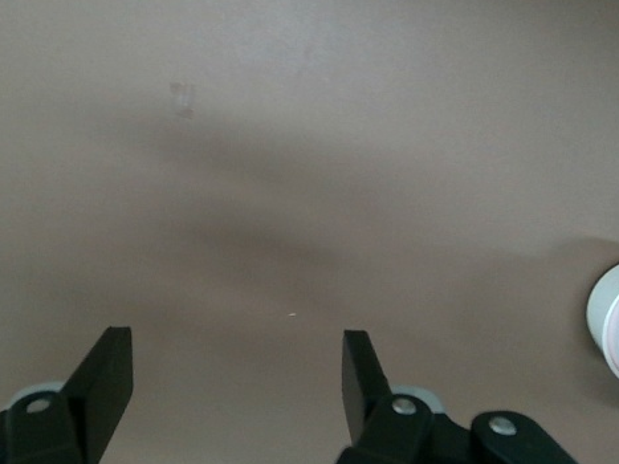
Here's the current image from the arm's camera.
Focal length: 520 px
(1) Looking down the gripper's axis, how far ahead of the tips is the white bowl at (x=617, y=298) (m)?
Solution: 0.264 metres
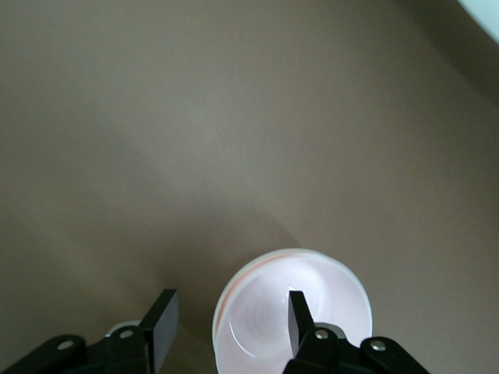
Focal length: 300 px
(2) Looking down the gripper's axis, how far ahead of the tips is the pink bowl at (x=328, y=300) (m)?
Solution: 0.086 metres
